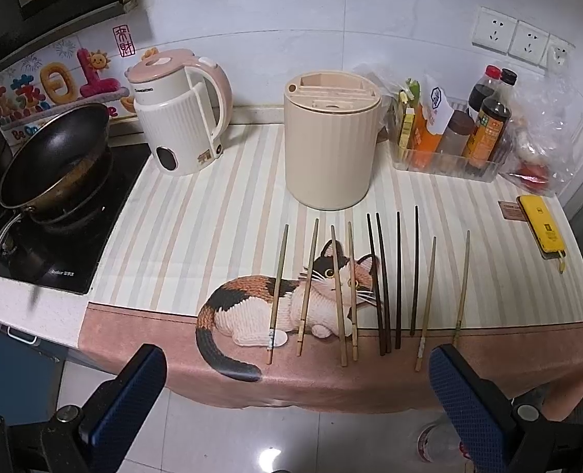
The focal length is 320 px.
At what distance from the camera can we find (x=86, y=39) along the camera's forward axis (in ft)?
1.600

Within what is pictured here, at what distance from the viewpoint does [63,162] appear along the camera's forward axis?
584 millimetres

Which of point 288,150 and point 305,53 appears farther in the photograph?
point 305,53

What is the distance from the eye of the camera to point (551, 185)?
515 millimetres

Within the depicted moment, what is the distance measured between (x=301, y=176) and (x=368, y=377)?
317mm

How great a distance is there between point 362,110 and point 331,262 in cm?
22.7

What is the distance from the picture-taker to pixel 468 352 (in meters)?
0.380

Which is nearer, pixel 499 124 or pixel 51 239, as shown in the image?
pixel 499 124

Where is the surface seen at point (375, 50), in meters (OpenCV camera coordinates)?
(0.162, -0.367, 0.525)

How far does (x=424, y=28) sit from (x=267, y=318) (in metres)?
0.587

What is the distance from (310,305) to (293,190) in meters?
0.211

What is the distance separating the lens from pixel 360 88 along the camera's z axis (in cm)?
43.3

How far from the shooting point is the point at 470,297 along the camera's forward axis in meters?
0.429

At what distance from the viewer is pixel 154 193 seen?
0.582 metres

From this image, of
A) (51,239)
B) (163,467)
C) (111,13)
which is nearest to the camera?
(111,13)

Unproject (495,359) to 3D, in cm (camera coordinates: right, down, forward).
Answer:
(30.0, 17.8, 36.8)

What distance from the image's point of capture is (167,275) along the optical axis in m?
0.478
